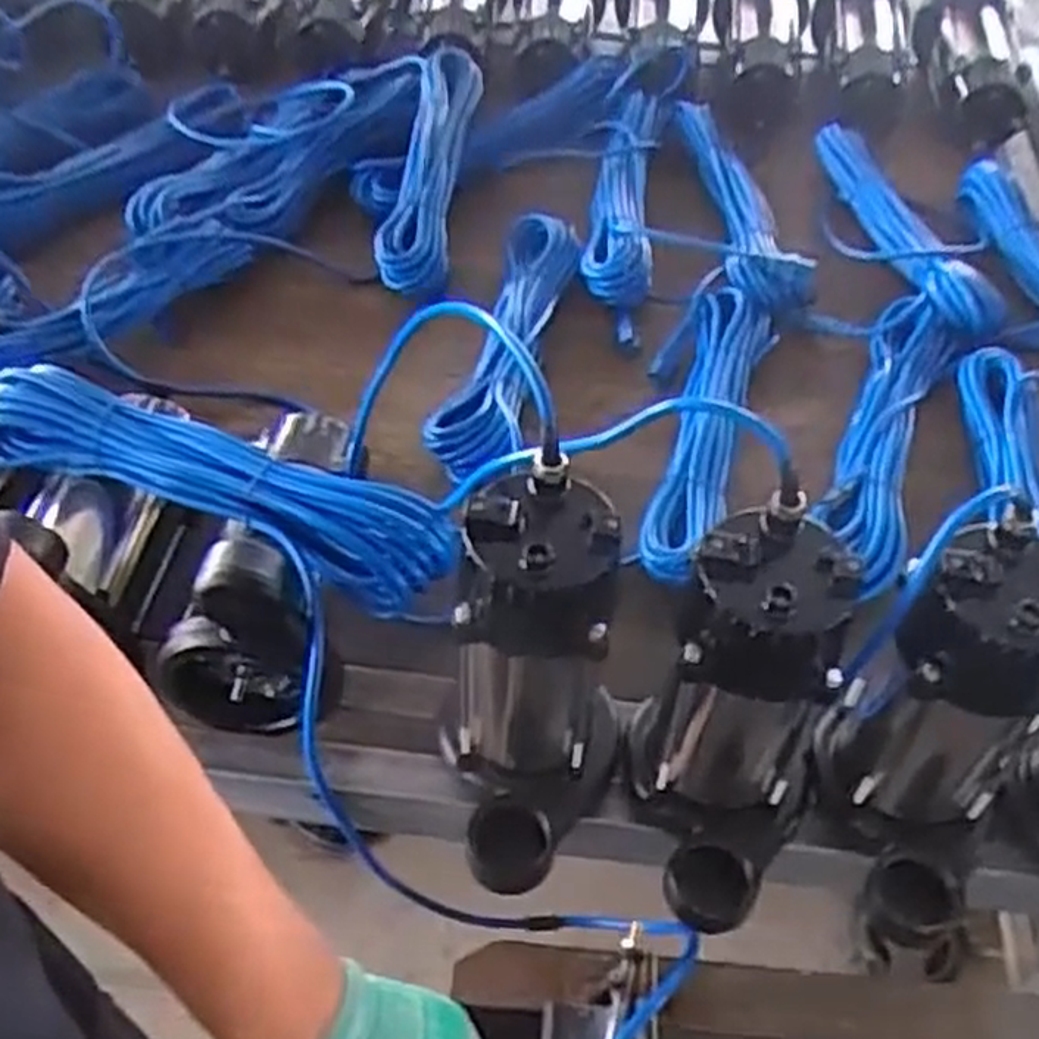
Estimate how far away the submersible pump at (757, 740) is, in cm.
63.6
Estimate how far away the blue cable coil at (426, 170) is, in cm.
115.0
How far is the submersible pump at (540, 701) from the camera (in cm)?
65.3
